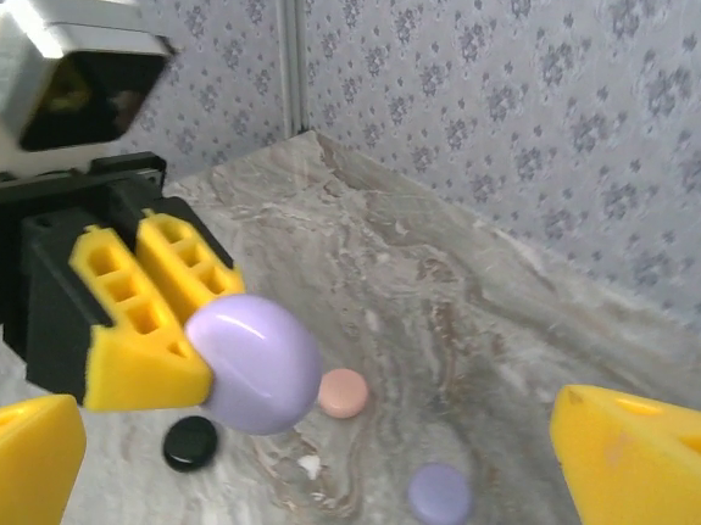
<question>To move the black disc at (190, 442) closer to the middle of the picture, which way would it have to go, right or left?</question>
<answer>right</answer>
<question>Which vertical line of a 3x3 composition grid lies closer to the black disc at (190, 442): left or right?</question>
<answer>left</answer>
